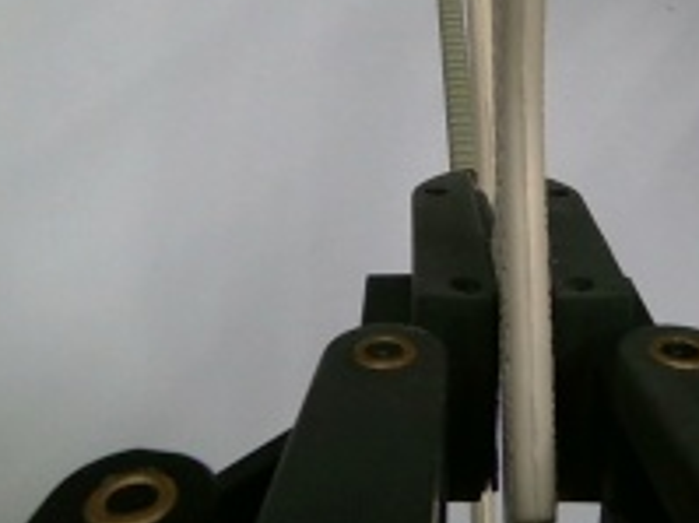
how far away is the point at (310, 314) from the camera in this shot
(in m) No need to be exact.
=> 0.26
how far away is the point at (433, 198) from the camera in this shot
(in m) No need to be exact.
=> 0.12
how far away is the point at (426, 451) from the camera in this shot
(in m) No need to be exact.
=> 0.06
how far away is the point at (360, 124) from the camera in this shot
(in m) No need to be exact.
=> 0.29
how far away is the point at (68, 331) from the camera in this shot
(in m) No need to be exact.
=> 0.25
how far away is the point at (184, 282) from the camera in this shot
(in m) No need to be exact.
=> 0.26
